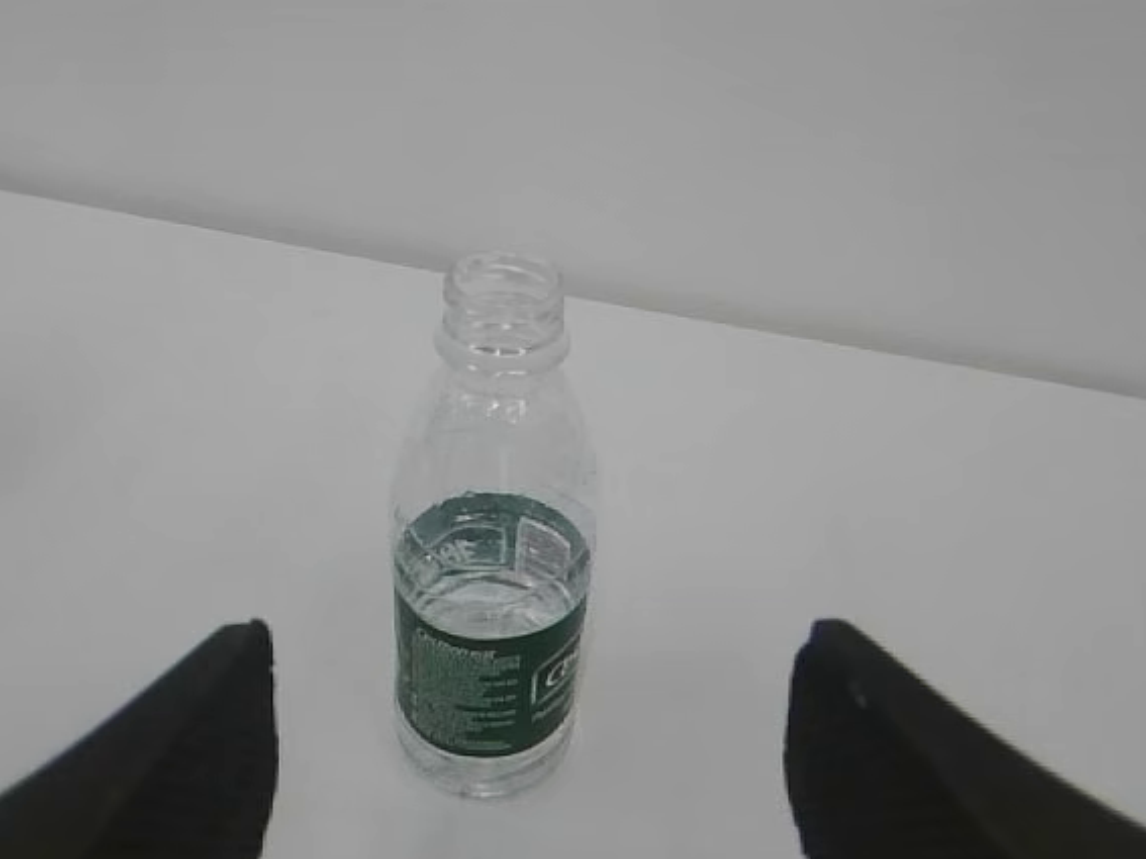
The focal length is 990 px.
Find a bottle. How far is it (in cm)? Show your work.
Pixel: (494, 629)
Edges: (393, 526), (595, 526)
Apparent size = 595 − 393 = 202 px
True size ≈ 5.7 cm
Depth = focal length × true size / apparent size = 990 × 5.7 / 202 = 27.9 cm
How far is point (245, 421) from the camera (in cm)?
46.6
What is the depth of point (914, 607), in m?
0.40
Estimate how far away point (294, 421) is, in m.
0.47
